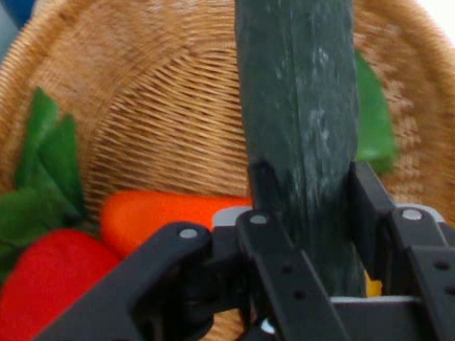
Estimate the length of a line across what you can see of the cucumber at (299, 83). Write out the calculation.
True span ≈ 3.4 cm
Opposite edges: (241, 87), (356, 80)
Apparent span = √((356 − 241)² + (87 − 80)²) = 115 px
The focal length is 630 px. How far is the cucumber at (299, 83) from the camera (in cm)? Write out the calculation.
Distance = focal length × true span / apparent span = 630 × 3.4 / 115 = 18.6 cm
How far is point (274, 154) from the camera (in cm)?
18.0
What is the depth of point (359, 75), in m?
0.349
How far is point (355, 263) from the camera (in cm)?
18.1
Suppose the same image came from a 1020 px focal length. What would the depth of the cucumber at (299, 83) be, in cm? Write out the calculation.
Distance = focal length × true span / apparent span = 1020 × 3.4 / 115 = 30.2 cm
